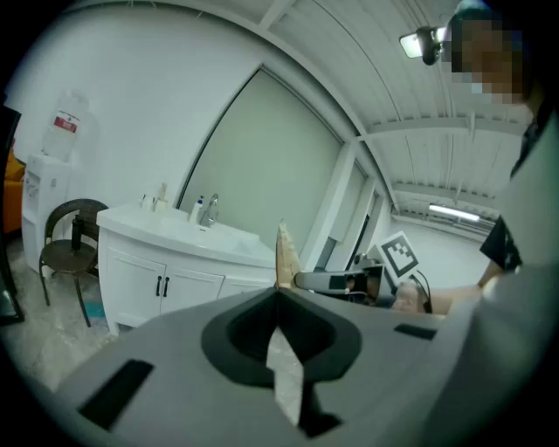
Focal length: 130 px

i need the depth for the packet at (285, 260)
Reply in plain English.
About 20.7 centimetres from the camera.
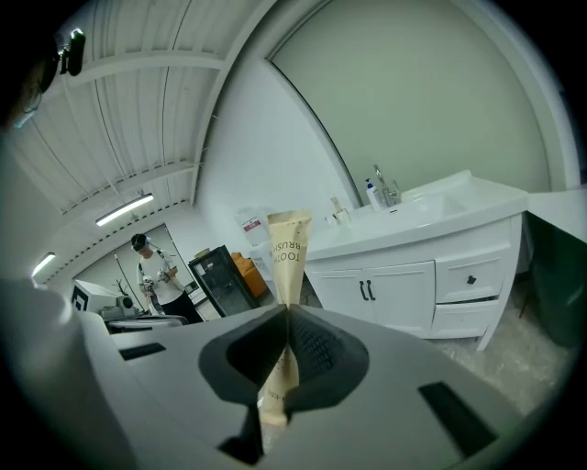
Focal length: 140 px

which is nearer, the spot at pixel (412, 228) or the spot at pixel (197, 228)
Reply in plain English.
That would be the spot at pixel (412, 228).
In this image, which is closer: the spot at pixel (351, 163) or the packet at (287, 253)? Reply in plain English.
Closer: the packet at (287, 253)
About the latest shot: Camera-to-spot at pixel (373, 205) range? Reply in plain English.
Its depth is about 73.8 centimetres.
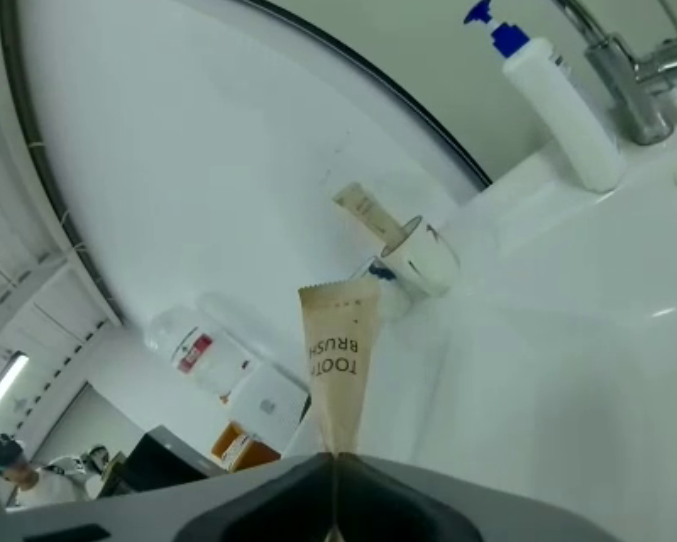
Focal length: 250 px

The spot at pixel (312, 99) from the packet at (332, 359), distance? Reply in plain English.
They're about 39.1 centimetres apart.
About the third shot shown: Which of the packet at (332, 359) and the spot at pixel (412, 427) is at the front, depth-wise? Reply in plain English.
The packet at (332, 359) is in front.
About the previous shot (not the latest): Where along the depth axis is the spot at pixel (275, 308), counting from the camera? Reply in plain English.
Around 10.2 centimetres.
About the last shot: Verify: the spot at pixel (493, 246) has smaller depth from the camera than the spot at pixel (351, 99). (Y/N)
Y.
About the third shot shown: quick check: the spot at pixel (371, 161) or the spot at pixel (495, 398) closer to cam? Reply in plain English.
The spot at pixel (495, 398) is the nearer one.
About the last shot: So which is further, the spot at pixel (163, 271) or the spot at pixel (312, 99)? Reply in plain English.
The spot at pixel (163, 271), I'd say.
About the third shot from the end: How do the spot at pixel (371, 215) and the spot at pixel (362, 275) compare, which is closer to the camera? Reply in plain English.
That would be the spot at pixel (362, 275).
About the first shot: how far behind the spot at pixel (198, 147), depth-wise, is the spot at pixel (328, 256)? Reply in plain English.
Close to 166.5 centimetres.
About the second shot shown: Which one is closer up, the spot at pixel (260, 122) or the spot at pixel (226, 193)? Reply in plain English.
The spot at pixel (260, 122), I think.
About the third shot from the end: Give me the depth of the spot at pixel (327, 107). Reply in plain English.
Roughly 129.8 centimetres from the viewpoint.
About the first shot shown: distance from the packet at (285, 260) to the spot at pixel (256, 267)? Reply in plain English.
The distance is about 55.8 centimetres.
